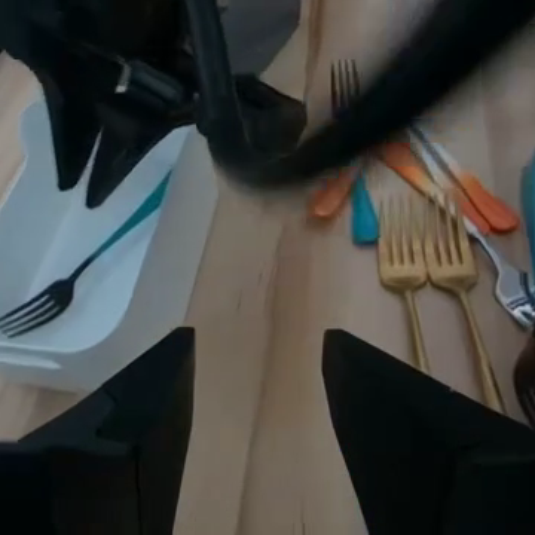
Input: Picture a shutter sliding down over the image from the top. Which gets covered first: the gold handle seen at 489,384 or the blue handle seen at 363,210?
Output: the blue handle
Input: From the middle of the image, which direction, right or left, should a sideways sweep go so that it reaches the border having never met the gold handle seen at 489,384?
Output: left
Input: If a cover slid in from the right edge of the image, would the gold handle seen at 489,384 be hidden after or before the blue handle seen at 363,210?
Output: before
